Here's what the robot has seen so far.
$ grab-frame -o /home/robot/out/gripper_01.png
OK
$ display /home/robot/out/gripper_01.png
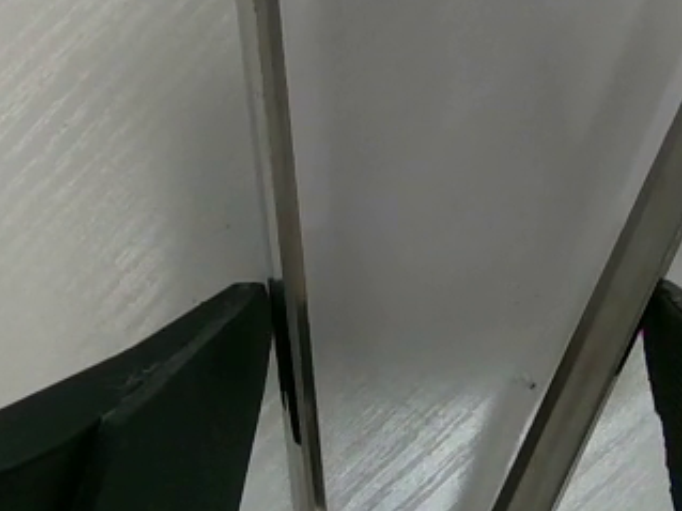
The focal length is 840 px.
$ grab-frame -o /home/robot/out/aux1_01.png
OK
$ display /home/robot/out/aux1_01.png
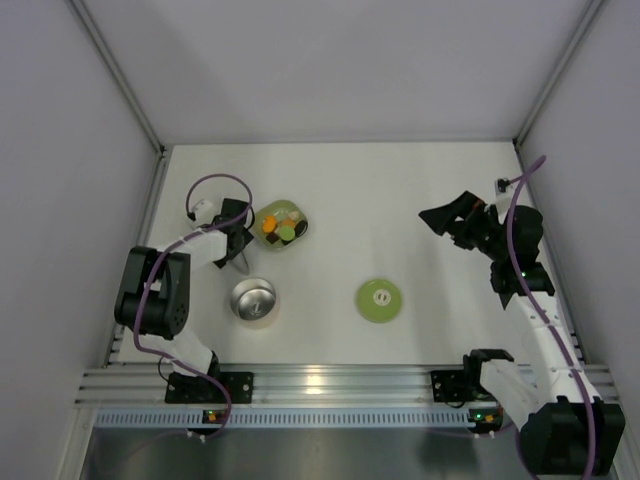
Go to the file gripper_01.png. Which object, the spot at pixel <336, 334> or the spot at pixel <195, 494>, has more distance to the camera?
The spot at pixel <336, 334>

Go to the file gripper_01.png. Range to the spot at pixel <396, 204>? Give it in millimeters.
150 mm

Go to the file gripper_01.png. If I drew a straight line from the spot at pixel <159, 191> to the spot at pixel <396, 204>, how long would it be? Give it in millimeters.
42 mm

